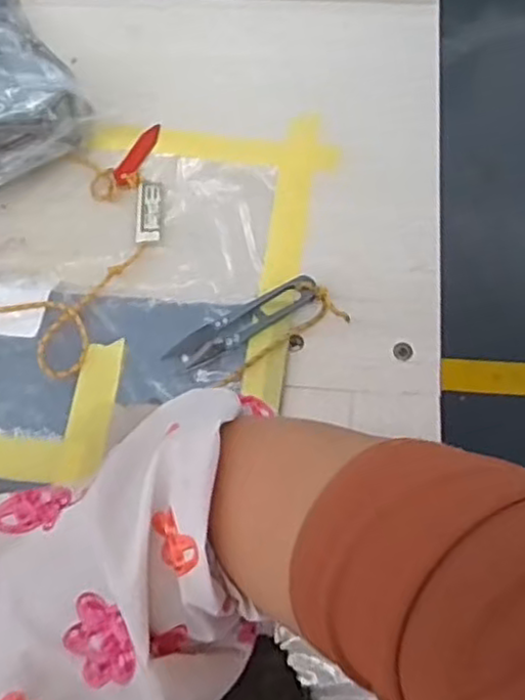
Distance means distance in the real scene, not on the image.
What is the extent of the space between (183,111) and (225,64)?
5.4cm

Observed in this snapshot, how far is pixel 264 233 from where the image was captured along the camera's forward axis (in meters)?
0.476

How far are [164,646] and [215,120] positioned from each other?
366 millimetres

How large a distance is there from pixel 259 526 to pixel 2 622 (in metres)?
0.106

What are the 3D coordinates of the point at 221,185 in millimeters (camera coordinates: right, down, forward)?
(-29, -118, 495)

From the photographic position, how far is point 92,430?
0.424 metres

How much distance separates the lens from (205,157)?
0.511 meters

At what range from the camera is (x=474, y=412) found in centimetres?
136.8

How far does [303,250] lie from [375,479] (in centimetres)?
25.0

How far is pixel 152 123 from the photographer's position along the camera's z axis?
1.714 ft

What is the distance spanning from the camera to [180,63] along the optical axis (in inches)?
21.19

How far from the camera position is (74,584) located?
0.968ft

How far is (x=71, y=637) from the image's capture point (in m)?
0.293

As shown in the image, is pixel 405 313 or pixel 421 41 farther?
pixel 421 41

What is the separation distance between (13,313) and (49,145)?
123 mm

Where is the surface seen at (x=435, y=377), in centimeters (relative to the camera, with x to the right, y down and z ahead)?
(10.5, 1.6, 42.3)

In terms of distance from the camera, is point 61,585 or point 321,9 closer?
point 61,585

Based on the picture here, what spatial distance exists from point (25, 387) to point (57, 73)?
22.5cm

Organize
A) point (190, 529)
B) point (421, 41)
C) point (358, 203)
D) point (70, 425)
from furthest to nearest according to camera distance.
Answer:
point (421, 41), point (358, 203), point (70, 425), point (190, 529)

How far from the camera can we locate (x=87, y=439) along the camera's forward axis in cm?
42.2

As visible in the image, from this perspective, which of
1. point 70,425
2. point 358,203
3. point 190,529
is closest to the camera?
point 190,529

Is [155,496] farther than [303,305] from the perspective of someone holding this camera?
No

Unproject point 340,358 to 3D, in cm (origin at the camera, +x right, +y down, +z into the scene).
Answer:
(4.9, 0.5, 43.7)
